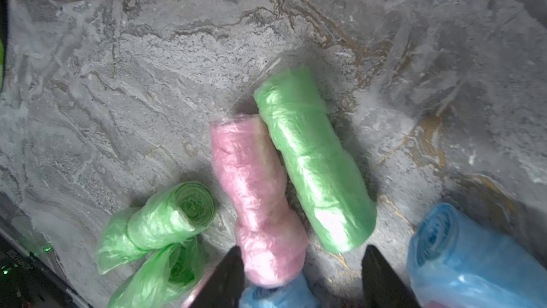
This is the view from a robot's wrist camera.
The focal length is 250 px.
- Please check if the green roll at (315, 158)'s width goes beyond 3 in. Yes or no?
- no
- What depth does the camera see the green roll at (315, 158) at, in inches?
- 5.5 in
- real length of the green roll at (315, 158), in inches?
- 3.9 in
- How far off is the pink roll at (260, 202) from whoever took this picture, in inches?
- 6.1 in
